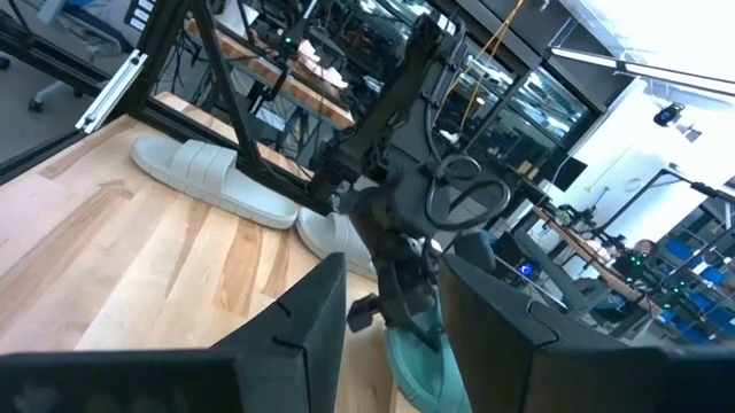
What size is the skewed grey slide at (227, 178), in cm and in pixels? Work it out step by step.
Physical size ≈ 25.9 cm
Opposite edges: (135, 142), (297, 207)
Apparent size = √((297 - 135)² + (207 - 142)²) = 175 px
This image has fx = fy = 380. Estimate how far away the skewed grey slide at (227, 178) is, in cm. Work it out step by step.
Depth = focal length × physical size / apparent size = 380 × 25.9 / 175 = 56.2 cm
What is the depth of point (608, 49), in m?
4.32
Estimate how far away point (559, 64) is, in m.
4.69
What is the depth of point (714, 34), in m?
3.06
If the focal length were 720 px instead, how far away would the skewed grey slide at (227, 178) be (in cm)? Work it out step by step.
Depth = focal length × physical size / apparent size = 720 × 25.9 / 175 = 106.6 cm
